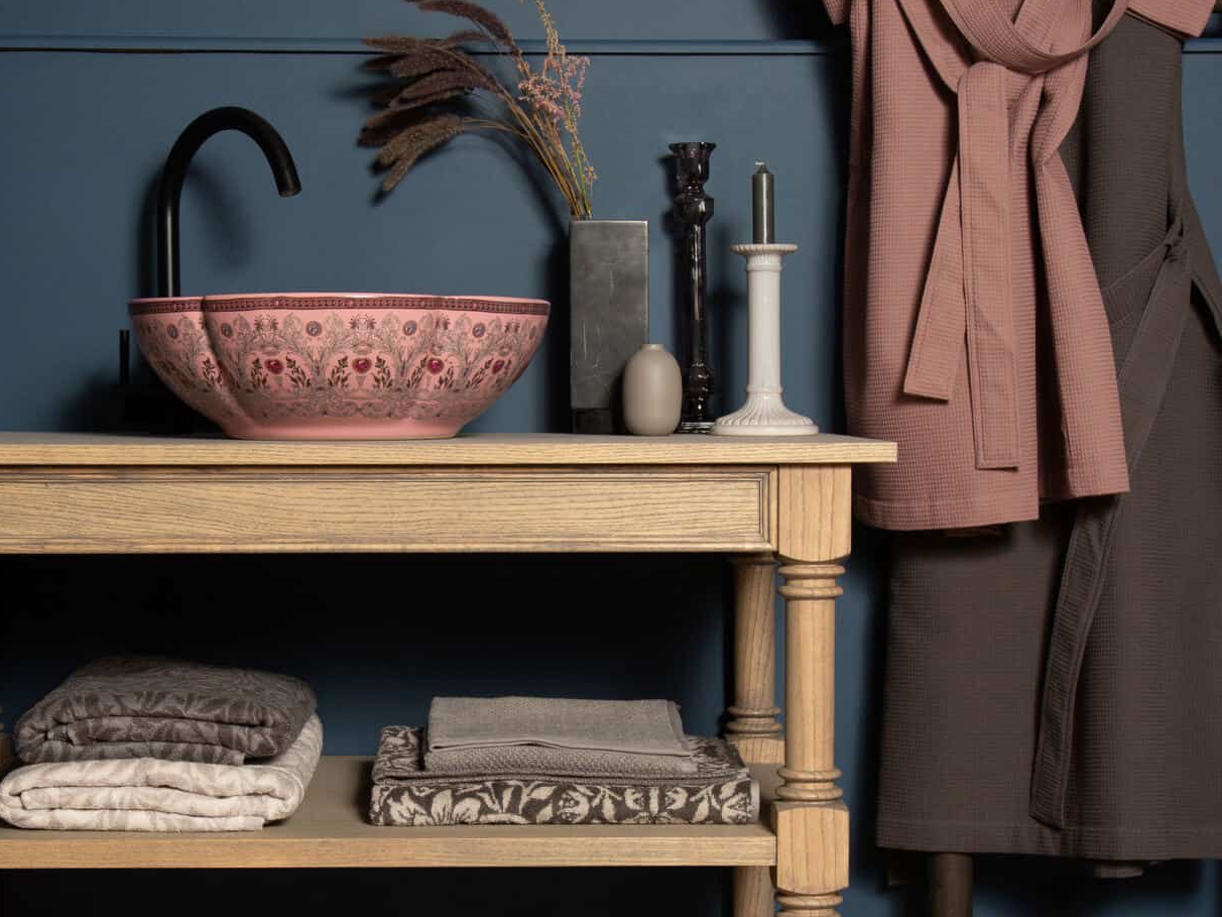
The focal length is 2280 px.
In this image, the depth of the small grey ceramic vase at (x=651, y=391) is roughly 7.2 feet.
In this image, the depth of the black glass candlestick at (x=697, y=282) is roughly 7.7 feet.
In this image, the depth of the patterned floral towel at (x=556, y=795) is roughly 6.9 feet.
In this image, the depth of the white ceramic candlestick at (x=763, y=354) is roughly 7.4 feet.
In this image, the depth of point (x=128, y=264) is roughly 7.9 feet.
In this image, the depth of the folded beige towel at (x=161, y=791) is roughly 6.8 feet.
